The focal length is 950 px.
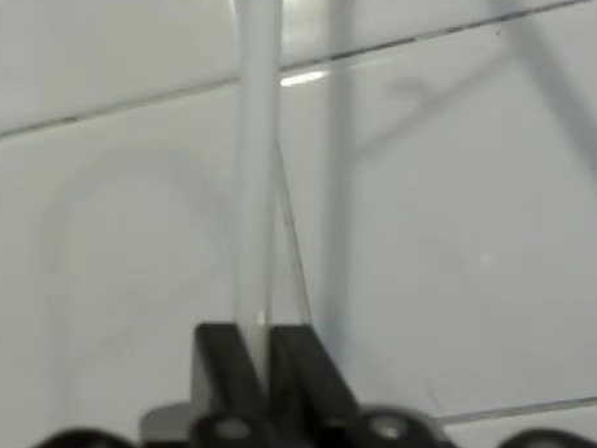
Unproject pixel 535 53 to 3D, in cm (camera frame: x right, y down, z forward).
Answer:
(6.7, -4.9, 30.4)

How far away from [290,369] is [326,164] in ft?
0.506

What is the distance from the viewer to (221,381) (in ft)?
0.480

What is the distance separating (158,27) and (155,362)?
110 millimetres

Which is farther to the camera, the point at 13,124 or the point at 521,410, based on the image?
the point at 13,124

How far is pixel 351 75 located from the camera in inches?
12.12

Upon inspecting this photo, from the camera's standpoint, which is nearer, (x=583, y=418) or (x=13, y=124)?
(x=583, y=418)

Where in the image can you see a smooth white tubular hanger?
(262, 51)

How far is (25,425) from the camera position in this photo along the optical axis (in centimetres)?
30.3

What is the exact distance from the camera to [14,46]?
31.9 centimetres

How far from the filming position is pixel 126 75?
0.314 m

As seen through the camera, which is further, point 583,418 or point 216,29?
point 216,29

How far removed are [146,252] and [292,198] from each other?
5.0 cm

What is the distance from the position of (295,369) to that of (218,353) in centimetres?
1.3

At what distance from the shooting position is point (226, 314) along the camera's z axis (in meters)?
0.303

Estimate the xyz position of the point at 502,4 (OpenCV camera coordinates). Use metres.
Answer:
(0.058, -0.064, 0.307)

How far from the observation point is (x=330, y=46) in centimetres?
31.0

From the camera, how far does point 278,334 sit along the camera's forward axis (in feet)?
0.556
